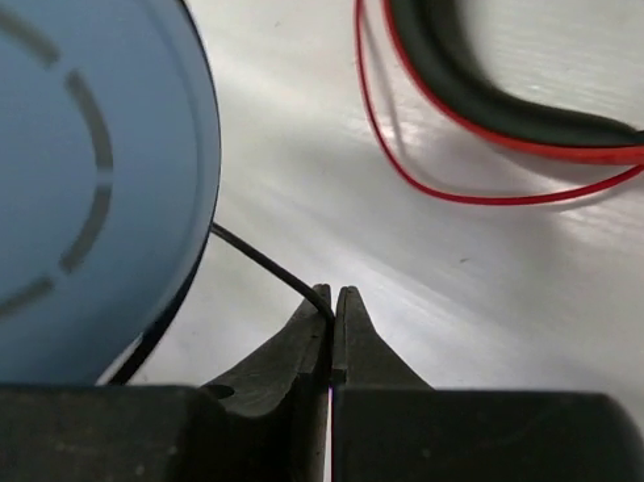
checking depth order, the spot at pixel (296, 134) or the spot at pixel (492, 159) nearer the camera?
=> the spot at pixel (492, 159)
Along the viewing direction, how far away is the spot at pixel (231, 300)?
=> 27.6 cm
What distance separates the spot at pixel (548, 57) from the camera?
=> 19.3 cm
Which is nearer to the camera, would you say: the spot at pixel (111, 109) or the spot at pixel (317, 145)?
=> the spot at pixel (111, 109)
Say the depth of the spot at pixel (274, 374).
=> 8.5 cm
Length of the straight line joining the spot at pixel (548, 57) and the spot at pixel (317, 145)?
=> 11.0 cm
